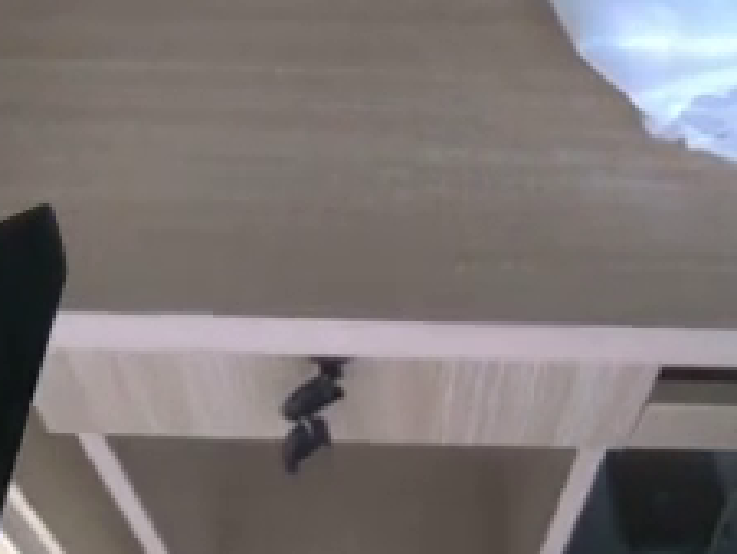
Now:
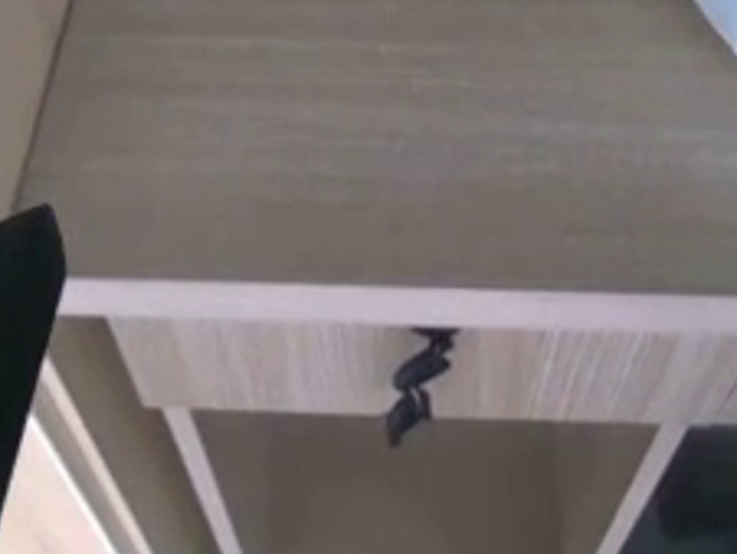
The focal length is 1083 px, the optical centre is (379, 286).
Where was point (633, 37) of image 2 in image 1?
[535, 58]
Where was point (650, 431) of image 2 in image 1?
[569, 454]
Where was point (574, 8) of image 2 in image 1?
[477, 28]
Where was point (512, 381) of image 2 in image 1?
[417, 408]
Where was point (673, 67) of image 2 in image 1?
[573, 88]
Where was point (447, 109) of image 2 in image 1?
[341, 133]
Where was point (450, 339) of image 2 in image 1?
[340, 368]
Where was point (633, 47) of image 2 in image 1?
[535, 68]
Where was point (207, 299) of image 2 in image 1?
[88, 330]
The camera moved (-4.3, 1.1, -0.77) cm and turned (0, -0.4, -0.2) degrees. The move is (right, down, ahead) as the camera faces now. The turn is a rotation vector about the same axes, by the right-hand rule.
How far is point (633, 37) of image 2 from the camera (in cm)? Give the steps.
Match in image 1: (535, 58)
Lens distortion: small
Corrected for the turn = (535, 58) rotated by (0, 0.4, 0.2) degrees = (544, 58)
Shift in x = 544 − 633 = -89 px
Pixels from centre = 544 − 379 = 165 px
Depth = (focal length × move right − pixels from centre × move ahead) / shift = (1083 × (-4.3) − 165 × (-0.77)) / (-89) = (-4656.9 − (-127.05)) / (-89) = -4529.85 / (-89) = 50.9 cm
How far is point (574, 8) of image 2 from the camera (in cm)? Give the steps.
Match in image 1: (477, 28)
Lens distortion: small
Corrected for the turn = (477, 28) rotated by (0, 0.4, 0.2) degrees = (486, 28)
Shift in x = 486 − 574 = -88 px
Pixels from centre = 486 − 379 = 107 px
Depth = (focal length × move right − pixels from centre × move ahead) / shift = (1083 × (-4.3) − 107 × (-0.77)) / (-88) = (-4656.9 − (-82.39)) / (-88) = -4574.51 / (-88) = 52.0 cm
